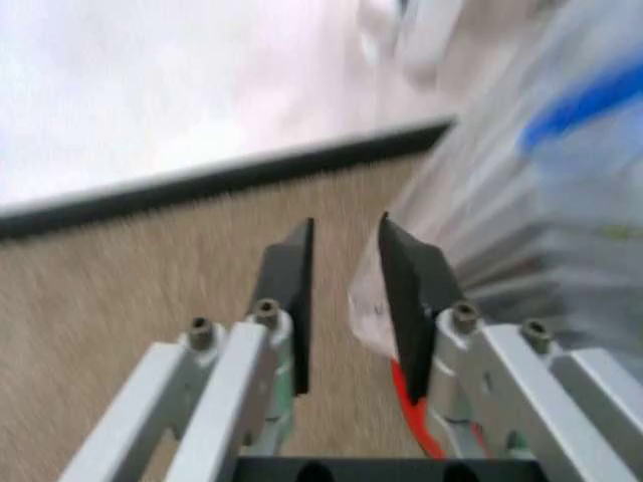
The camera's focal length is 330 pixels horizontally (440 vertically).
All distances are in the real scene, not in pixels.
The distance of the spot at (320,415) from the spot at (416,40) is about 33.6 centimetres.
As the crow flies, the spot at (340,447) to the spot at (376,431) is 4.7 centimetres.
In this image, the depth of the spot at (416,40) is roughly 32.1 centimetres.
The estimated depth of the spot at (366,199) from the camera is 52.8 centimetres.
